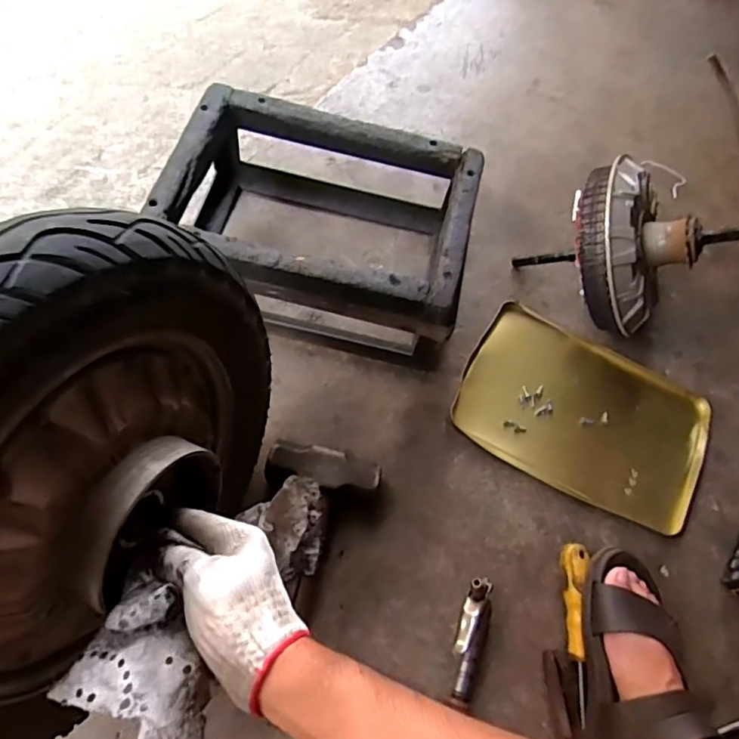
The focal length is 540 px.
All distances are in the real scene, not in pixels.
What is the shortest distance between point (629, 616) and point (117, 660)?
0.467 m

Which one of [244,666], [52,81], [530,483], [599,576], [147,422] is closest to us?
[244,666]

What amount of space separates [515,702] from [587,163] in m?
0.797

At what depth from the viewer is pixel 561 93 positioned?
1030 mm

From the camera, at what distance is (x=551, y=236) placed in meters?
0.823

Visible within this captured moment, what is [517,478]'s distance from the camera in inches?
26.27

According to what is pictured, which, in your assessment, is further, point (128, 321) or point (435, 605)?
point (435, 605)

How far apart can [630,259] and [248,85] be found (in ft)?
2.433

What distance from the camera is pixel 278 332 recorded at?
0.717 metres

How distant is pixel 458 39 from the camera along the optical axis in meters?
1.064

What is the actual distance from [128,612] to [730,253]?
1009mm

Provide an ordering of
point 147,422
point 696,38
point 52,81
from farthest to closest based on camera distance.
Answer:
point 696,38 > point 52,81 > point 147,422

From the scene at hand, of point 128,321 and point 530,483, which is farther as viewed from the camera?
point 530,483

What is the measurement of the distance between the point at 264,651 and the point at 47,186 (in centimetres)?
82.6

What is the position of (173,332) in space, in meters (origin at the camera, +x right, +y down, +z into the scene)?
(-0.136, -0.026, 0.378)

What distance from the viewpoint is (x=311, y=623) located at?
566 mm

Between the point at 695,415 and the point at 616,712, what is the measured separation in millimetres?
413

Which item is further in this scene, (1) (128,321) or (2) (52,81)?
(2) (52,81)

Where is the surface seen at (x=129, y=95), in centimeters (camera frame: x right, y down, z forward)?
(-42.5, -48.6, 96.4)

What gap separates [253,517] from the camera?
1.801 feet

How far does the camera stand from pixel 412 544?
617 mm

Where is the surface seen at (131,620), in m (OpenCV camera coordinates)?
(-0.143, 0.151, 0.328)

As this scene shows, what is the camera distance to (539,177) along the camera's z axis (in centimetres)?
90.5
